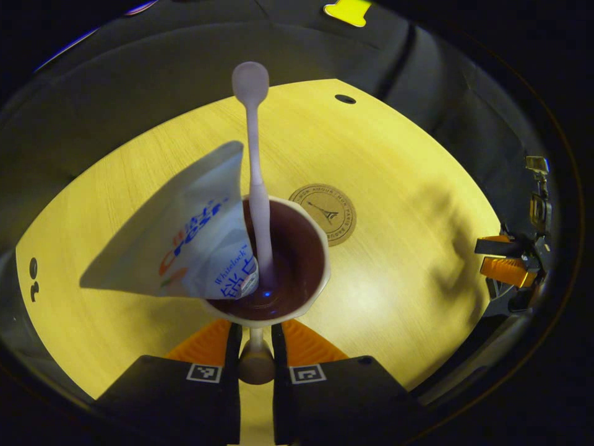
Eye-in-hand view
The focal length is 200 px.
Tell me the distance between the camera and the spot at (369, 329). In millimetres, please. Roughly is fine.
210 mm.
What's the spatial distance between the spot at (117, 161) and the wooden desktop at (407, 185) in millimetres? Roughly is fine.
541 mm.
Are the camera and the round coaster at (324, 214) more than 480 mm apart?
No.
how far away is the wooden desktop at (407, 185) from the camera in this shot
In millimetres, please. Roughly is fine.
313 mm.
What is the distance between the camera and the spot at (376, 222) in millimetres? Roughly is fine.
271 mm.
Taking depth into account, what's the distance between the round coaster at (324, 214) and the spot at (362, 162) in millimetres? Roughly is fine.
142 mm.
